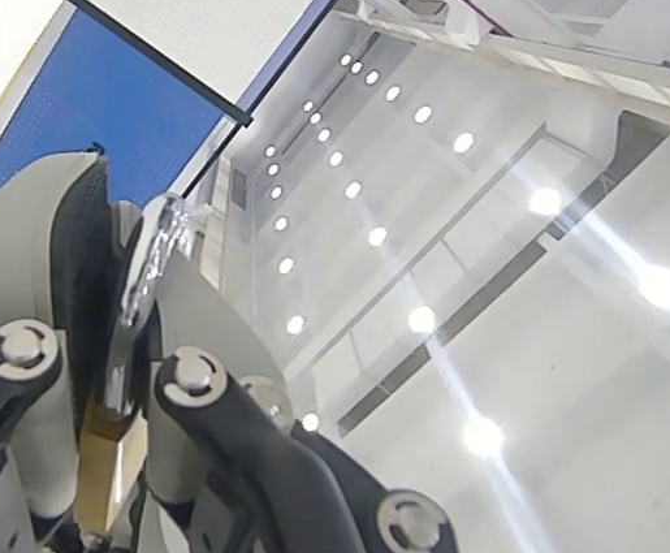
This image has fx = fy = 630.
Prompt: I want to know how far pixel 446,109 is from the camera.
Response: Maybe 426.3 inches.

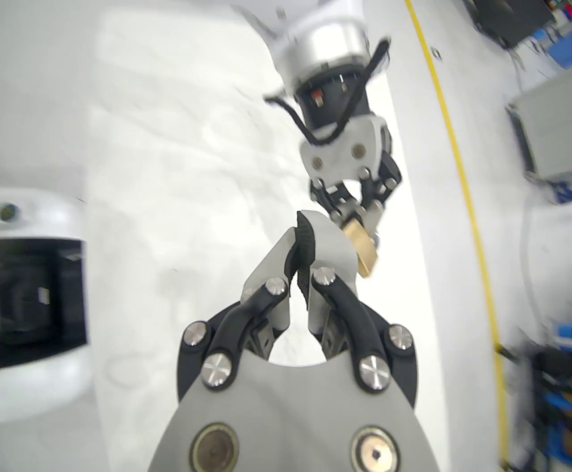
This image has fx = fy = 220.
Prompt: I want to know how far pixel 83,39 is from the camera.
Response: Maybe 12.3 inches.

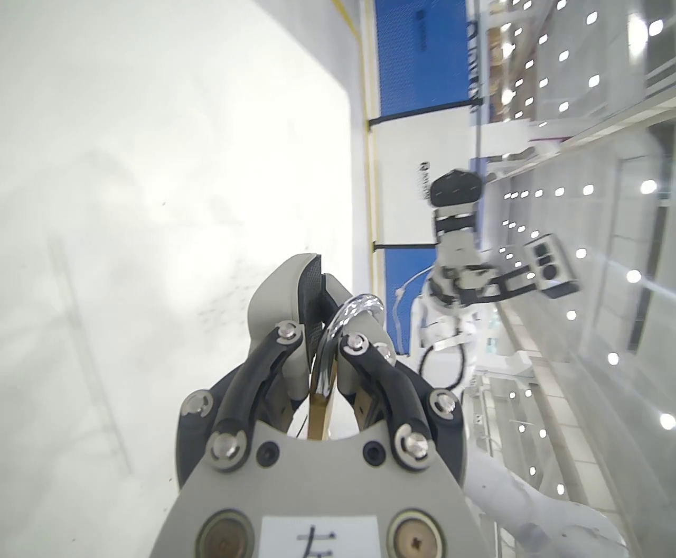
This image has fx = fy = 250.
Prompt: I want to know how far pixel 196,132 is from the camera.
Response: Maybe 9.1 inches.

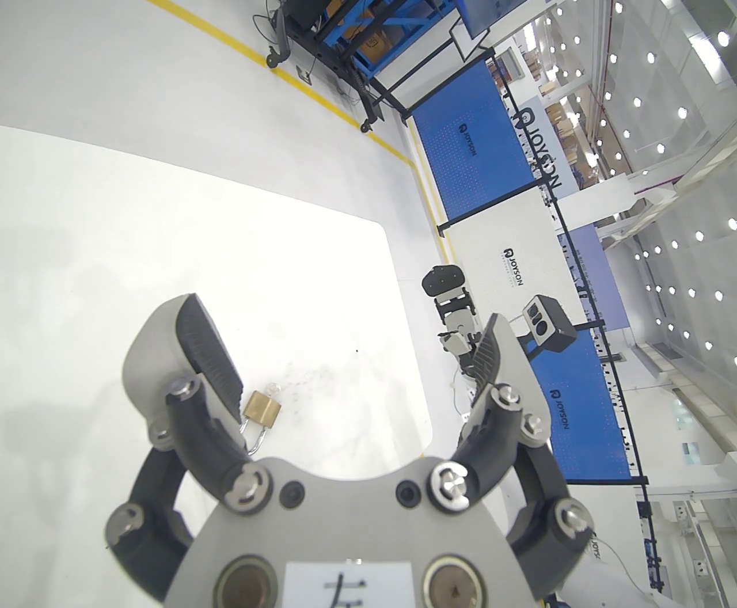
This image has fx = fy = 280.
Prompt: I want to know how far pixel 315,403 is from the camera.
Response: Maybe 17.6 inches.

